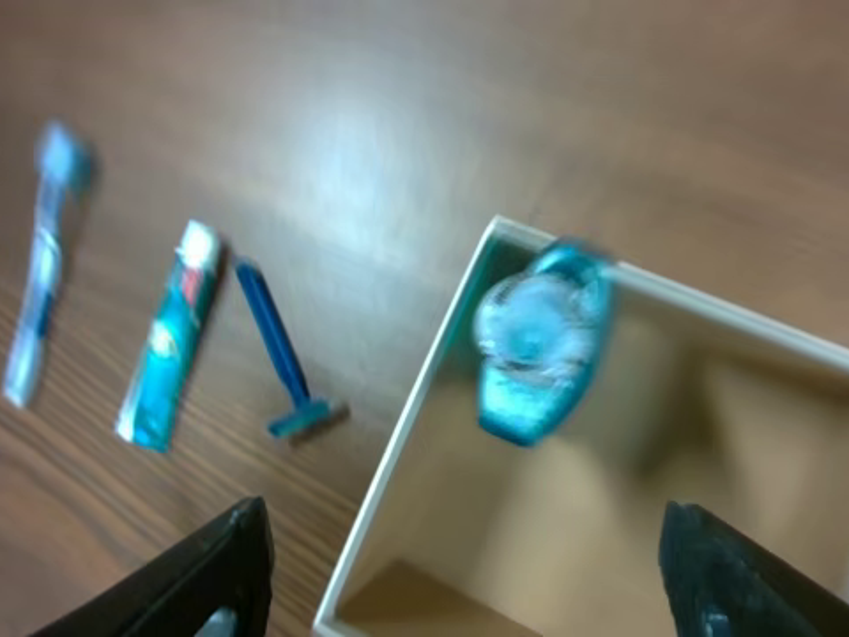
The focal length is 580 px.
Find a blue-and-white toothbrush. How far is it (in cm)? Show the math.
Location: (64, 153)
Endpoints: (29, 400), (68, 130)
Apparent size = √((68 - 29)² + (400 - 130)²) = 273 px
Actual size ≈ 19.4 cm
Distance from the camera = focal length · actual size / apparent size = 580 · 19.4 / 273 = 41.2 cm
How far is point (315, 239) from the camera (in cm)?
36.8
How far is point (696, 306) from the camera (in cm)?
22.8
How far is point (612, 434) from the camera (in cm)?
32.0
